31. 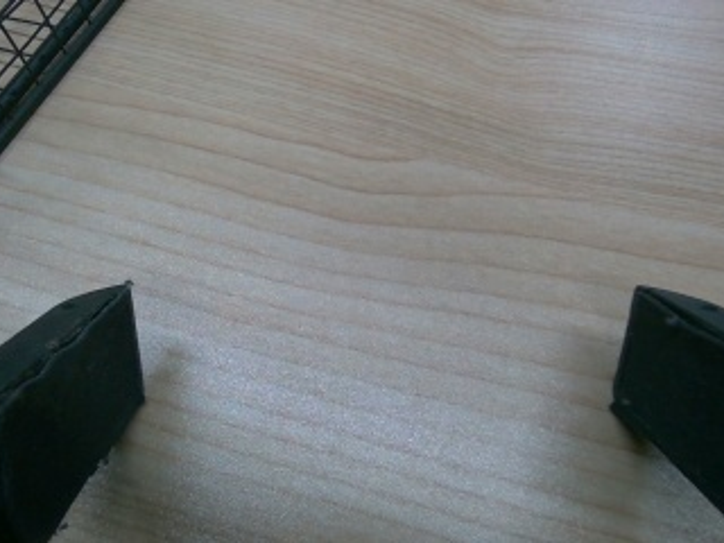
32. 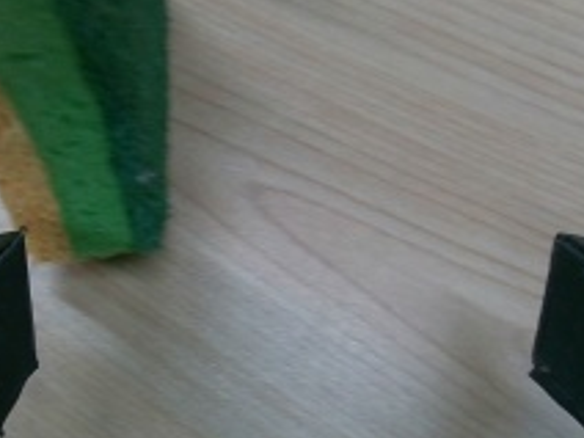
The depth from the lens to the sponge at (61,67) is 0.062 metres.
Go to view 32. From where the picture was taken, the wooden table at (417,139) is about 0.136 metres away.
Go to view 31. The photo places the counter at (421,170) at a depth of 0.121 metres.
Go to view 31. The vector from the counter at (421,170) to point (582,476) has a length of 0.073 metres.
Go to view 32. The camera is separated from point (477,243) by 0.128 metres.
